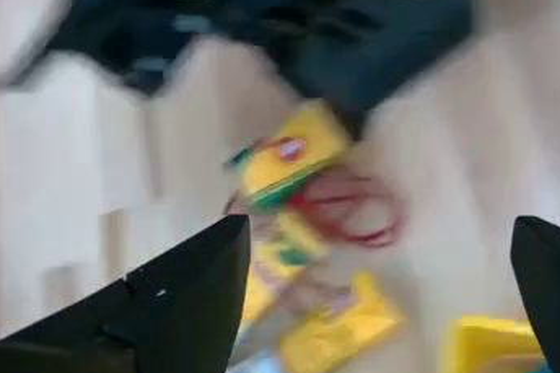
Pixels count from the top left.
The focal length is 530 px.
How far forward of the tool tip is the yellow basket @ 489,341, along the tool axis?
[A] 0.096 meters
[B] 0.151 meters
[A]

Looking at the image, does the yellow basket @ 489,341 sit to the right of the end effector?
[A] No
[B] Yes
[B]

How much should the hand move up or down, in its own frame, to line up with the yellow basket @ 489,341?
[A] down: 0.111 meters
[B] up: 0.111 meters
[A]

